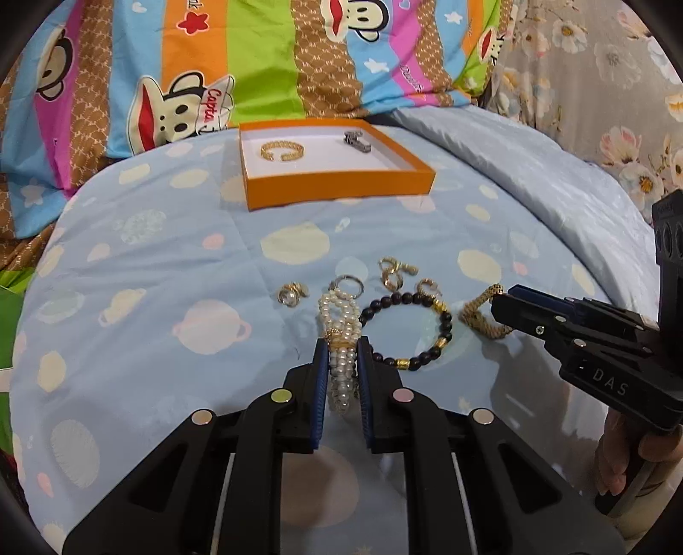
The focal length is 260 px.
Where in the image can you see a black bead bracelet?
(407,328)

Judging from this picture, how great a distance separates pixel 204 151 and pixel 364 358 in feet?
1.193

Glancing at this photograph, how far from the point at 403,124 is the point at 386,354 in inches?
20.82

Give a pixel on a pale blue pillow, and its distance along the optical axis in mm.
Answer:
(533,170), 399 mm

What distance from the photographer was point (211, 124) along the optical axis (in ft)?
1.228

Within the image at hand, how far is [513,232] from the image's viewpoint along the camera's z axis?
0.894 feet

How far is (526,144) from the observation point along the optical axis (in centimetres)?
58.2

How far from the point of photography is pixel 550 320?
11.1 cm

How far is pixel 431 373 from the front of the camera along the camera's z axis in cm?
14.7

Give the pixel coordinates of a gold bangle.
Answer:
(281, 150)

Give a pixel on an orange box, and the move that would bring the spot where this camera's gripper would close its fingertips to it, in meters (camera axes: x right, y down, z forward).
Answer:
[337, 186], offset (-0.004, -0.121, 0.109)

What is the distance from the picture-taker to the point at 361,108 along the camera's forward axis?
1.589ft

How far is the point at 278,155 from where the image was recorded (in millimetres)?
313

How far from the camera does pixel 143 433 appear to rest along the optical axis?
9.5 cm

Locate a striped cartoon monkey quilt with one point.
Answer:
(214, 85)

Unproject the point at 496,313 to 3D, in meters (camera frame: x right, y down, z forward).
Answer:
(0.099, 0.023, 0.146)

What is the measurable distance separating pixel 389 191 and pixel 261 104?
0.349 m

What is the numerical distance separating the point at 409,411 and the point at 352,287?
0.122 m

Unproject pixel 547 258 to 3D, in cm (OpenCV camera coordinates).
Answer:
(25.5, -2.4, 25.1)

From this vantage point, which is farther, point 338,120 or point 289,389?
point 338,120

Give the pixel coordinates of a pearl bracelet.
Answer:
[340, 328]

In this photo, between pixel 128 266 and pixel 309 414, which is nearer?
pixel 309 414

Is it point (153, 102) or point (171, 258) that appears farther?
point (153, 102)
